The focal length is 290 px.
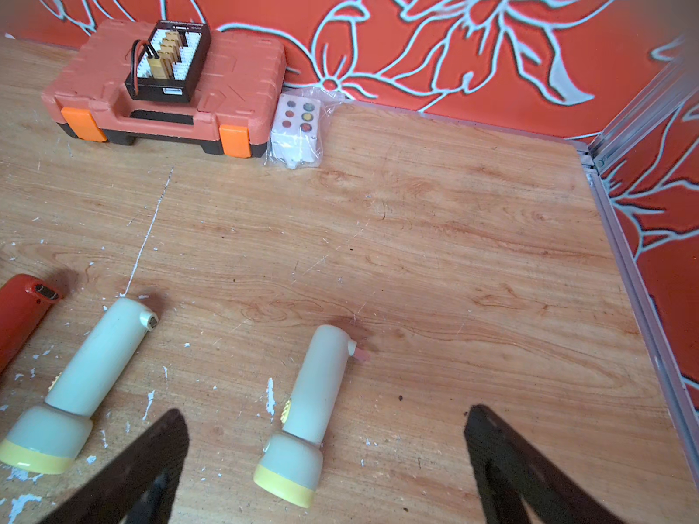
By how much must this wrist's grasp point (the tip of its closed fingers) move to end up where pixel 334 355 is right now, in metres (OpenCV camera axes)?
(-0.007, 0.027, 0.159)

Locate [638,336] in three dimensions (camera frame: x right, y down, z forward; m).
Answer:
(0.312, 0.076, 0.347)

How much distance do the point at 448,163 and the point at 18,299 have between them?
0.507m

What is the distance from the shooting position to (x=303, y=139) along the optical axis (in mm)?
368

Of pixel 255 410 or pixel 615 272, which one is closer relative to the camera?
pixel 255 410

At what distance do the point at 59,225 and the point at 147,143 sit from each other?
0.144 metres

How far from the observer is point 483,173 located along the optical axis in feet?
1.437

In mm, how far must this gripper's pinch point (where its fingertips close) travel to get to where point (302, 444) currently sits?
145

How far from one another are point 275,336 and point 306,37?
42.0 centimetres

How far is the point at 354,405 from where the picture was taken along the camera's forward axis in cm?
26.9

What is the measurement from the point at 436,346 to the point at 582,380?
147 millimetres

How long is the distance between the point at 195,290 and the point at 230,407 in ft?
0.382

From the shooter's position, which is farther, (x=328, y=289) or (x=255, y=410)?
(x=328, y=289)

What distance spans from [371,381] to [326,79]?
44.5 cm

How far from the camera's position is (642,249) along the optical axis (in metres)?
0.458

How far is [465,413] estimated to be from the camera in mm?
281

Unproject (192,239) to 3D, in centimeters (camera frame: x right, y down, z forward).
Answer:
(-18.0, -2.4, 32.1)

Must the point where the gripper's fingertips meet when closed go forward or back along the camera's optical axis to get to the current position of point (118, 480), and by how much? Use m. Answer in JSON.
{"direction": "back", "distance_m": 0.031}

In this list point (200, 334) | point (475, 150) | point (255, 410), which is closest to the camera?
point (255, 410)

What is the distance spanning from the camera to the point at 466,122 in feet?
1.645

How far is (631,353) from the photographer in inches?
13.25

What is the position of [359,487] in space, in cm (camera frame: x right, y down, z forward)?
(0.7, 17.0, 24.2)

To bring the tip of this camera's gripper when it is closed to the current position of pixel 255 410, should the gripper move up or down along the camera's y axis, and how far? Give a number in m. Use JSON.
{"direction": "down", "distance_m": 0.073}

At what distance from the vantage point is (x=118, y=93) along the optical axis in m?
0.333

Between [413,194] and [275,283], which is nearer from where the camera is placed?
[275,283]

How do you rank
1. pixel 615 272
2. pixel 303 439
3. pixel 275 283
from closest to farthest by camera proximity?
pixel 303 439 → pixel 275 283 → pixel 615 272

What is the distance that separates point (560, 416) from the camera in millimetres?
294
